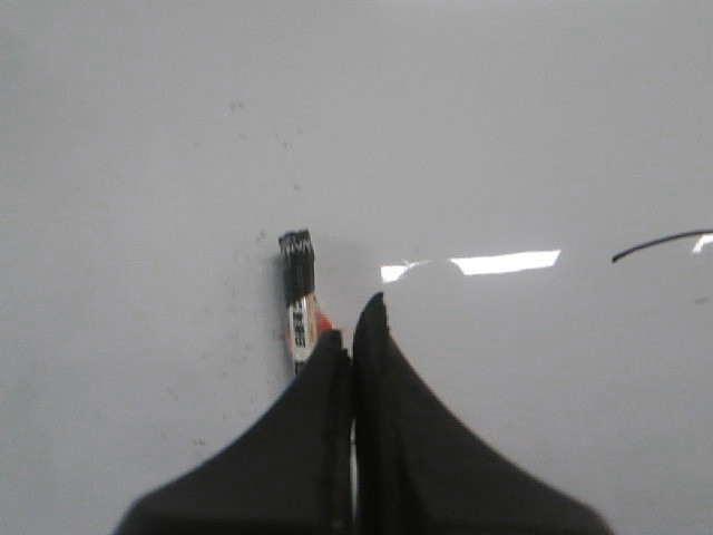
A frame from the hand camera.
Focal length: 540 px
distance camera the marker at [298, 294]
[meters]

It's about 0.33 m away.

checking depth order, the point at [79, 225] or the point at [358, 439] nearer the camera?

The point at [358, 439] is nearer.

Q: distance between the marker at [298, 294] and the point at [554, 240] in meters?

About 0.17 m.

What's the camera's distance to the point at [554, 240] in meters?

About 0.36 m from the camera.

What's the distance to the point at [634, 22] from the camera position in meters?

I'd estimate 0.38 m.

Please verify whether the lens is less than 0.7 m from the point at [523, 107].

Yes

